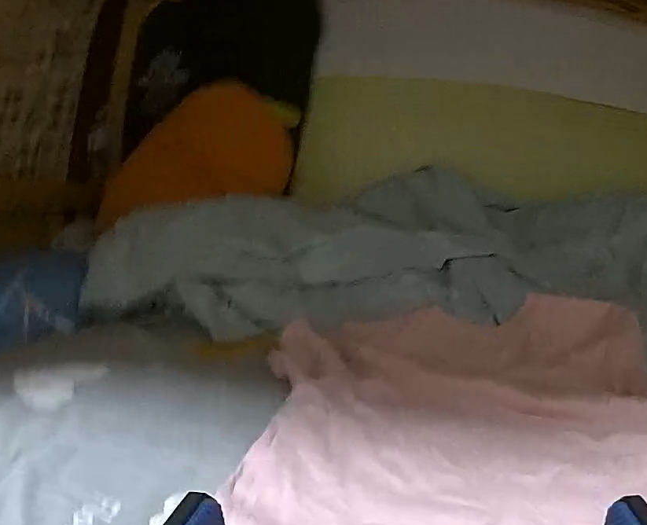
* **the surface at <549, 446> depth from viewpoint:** 34.2 cm
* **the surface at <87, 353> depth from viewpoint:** 54.1 cm
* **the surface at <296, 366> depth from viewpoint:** 49.2 cm
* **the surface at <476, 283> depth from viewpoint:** 65.2 cm
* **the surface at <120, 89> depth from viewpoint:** 119.8 cm
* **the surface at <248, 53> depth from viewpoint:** 110.5 cm
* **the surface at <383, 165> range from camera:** 112.0 cm
